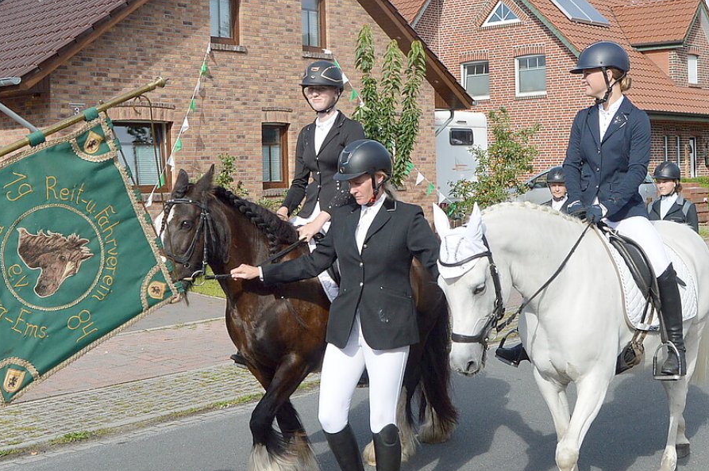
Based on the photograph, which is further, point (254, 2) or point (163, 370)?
point (254, 2)

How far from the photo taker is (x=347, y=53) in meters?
22.8

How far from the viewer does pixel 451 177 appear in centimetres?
2541

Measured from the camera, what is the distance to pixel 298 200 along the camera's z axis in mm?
6642

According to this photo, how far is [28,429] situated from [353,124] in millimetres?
3512

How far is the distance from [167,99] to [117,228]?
1447cm

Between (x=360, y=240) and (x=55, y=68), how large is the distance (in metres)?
13.5

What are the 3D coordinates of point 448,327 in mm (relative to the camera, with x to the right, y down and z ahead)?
(638, 623, 6796)

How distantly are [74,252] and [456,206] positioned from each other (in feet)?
54.1

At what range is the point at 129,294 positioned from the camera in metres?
4.97

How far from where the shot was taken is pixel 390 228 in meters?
5.06

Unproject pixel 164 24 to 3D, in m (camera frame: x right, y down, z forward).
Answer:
(-3.72, -4.13, 19.12)

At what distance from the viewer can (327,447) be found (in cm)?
713

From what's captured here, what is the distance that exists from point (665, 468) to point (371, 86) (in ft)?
33.7

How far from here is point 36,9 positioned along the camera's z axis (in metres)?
20.6

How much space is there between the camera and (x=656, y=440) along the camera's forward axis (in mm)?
7122

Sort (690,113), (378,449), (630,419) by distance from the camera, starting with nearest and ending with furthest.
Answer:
(378,449) → (630,419) → (690,113)

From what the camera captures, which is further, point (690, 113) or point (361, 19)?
point (690, 113)

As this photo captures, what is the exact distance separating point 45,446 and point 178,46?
1339cm

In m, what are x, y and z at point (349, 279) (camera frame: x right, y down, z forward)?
(-0.03, 0.23, 5.15)

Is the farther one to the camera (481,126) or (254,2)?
(481,126)

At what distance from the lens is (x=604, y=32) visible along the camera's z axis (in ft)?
114

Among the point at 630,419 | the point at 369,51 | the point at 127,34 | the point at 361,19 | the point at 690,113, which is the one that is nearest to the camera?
the point at 630,419
